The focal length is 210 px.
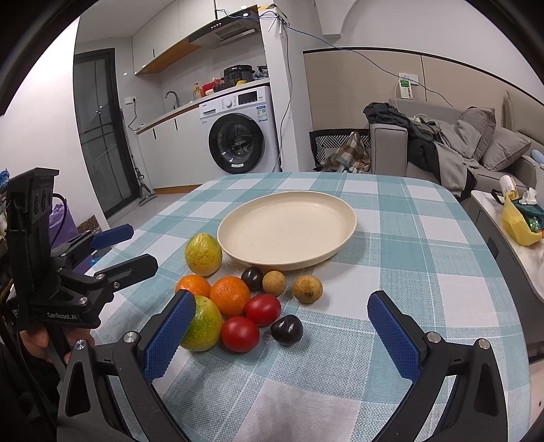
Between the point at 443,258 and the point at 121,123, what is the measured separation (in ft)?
10.254

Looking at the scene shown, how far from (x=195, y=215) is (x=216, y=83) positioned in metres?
1.980

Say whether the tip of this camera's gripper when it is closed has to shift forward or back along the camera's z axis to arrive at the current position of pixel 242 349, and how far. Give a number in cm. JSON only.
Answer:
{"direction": "forward", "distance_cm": 3.4}

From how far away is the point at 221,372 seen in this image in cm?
15.8

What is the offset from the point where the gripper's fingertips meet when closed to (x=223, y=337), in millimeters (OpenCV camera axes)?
(-53, 56, 37)

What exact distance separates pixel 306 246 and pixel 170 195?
247.7 centimetres

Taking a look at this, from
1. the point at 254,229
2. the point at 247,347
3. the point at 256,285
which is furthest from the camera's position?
the point at 254,229

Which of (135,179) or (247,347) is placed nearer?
(247,347)

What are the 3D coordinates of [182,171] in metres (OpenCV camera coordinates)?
(-1.100, -0.707, 2.055)

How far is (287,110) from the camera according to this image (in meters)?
1.364

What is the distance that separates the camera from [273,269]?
243mm

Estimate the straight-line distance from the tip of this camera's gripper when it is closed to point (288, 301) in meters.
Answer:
0.103

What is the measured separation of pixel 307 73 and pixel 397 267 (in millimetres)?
2154

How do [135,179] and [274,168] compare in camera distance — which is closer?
[274,168]

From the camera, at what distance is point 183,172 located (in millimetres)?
2064

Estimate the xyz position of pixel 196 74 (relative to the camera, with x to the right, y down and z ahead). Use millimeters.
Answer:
(-1057, -1976, 1848)

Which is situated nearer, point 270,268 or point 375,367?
point 375,367

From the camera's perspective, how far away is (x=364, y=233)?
312mm

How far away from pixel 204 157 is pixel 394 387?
6.910ft

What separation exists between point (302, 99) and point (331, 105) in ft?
1.309

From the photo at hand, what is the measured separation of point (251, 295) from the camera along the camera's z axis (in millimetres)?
236

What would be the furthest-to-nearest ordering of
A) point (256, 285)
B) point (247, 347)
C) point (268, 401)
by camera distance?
point (256, 285), point (247, 347), point (268, 401)

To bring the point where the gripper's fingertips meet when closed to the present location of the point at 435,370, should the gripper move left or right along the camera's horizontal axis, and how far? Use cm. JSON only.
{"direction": "right", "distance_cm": 4.8}

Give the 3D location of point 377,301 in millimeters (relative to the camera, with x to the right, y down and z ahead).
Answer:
(46, 33, 90)

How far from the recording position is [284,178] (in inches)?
22.93

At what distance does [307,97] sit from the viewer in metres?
1.657

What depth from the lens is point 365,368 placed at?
145 mm
